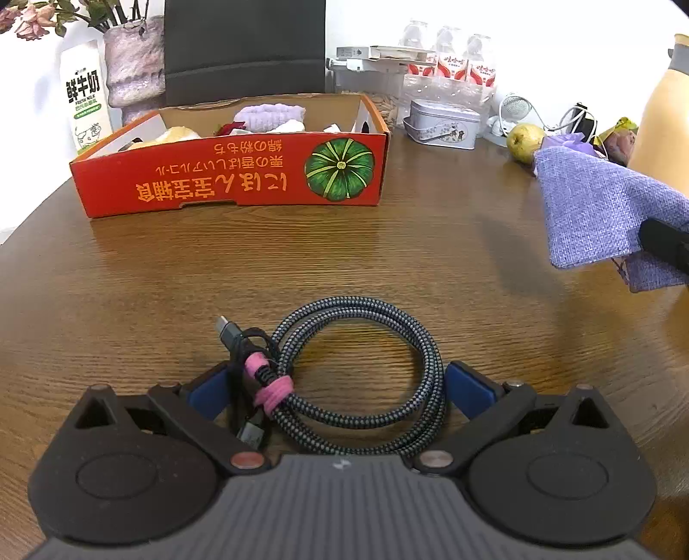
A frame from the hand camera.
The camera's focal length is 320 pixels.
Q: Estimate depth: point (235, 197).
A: 0.276 meters
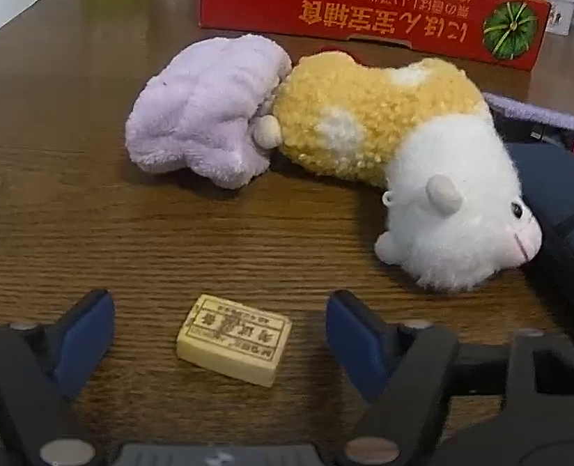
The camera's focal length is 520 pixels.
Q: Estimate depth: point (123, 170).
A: 0.237 meters
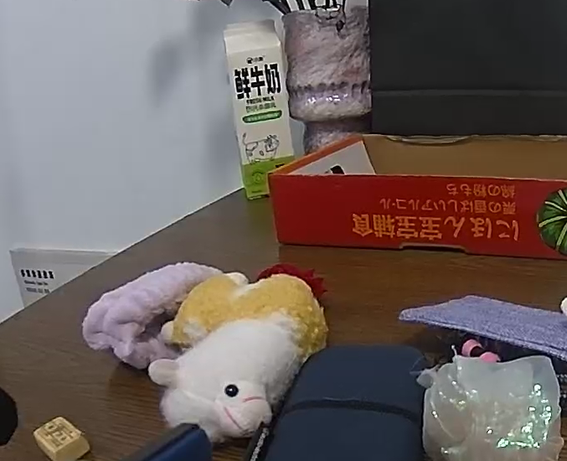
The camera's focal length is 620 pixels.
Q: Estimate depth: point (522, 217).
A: 0.490 meters
